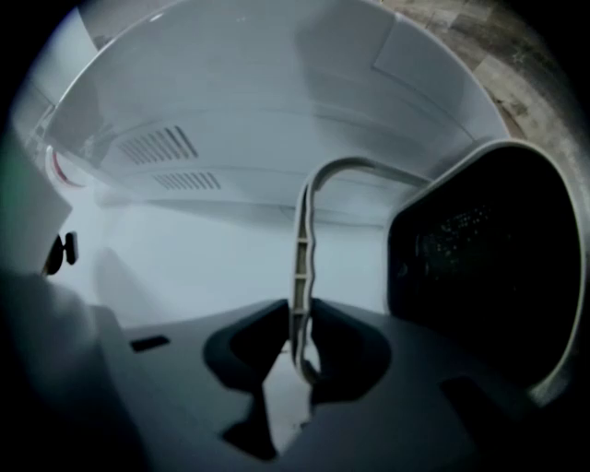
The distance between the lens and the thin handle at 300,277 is 0.098 m.
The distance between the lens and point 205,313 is 0.219 m.
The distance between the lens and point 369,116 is 0.074 m.
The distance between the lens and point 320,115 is 0.082 m.
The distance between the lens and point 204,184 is 0.196 m.
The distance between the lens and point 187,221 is 0.256 m.
